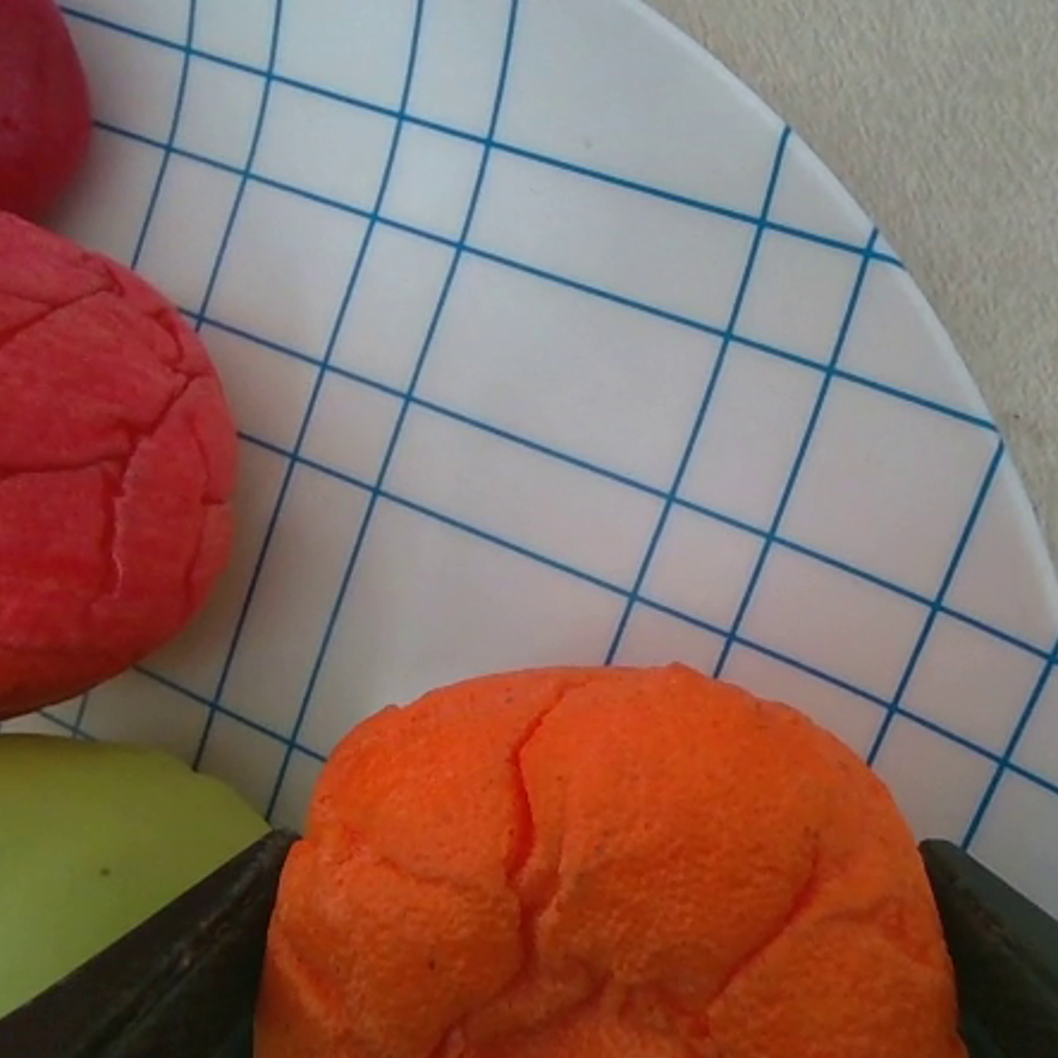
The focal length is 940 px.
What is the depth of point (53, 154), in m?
0.118
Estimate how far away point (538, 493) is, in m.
0.113
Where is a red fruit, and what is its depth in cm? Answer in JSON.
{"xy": [44, 447], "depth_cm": 8.7}
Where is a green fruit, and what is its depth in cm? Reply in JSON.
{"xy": [5, 858], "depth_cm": 8.6}
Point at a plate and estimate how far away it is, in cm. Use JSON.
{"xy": [591, 383], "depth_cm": 11.1}
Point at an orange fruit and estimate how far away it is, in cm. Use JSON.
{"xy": [595, 906], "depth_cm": 7.0}
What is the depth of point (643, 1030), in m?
0.069
